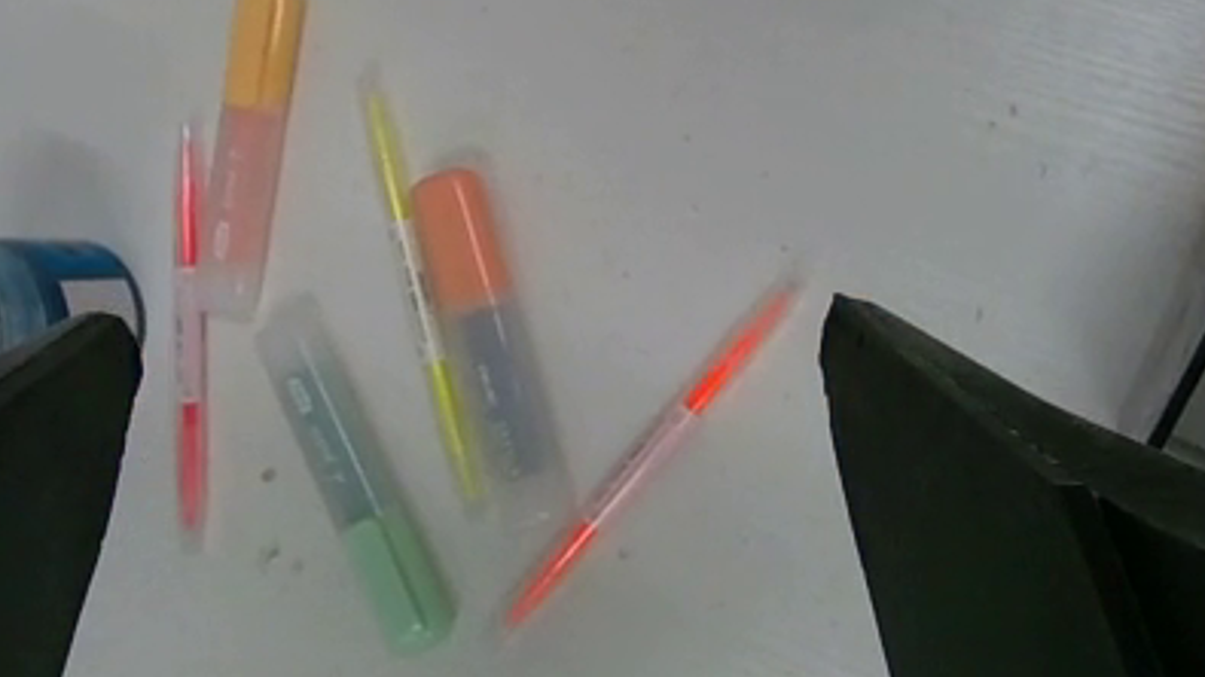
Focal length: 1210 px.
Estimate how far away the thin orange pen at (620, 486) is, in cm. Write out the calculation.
Real span ≈ 14.5 cm
Edge pixels: (502, 624), (796, 282)
Apparent span = √((796 - 502)² + (624 - 282)²) = 451 px
Depth = focal length × real span / apparent span = 1210 × 14.5 / 451 = 38.9 cm
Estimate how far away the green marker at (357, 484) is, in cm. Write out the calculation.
Real span ≈ 12.3 cm
Edge pixels: (277, 310), (431, 645)
Apparent span = √((431 - 277)² + (645 - 310)²) = 369 px
Depth = focal length × real span / apparent span = 1210 × 12.3 / 369 = 40.3 cm
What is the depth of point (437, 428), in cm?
39.9
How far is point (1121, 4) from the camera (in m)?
0.337
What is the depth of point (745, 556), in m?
0.363
